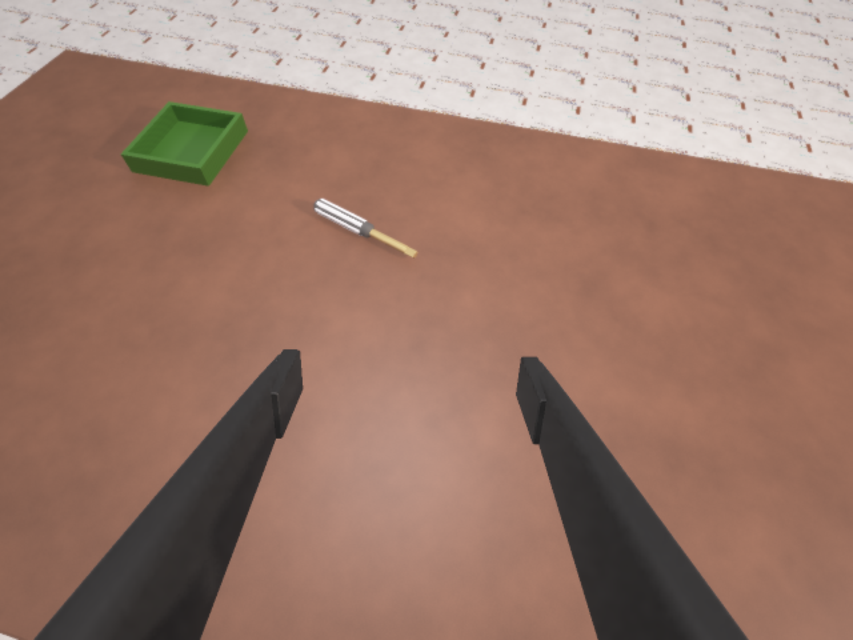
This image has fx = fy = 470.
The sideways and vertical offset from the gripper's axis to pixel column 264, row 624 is 9.4cm to the left and 19.5cm down.
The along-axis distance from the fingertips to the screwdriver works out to 29.2cm.
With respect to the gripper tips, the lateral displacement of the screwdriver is 5.6cm to the left.
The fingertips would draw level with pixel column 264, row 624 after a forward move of 2.9cm.
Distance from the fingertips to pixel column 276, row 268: 29.8cm.
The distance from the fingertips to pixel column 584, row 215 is 36.7cm.
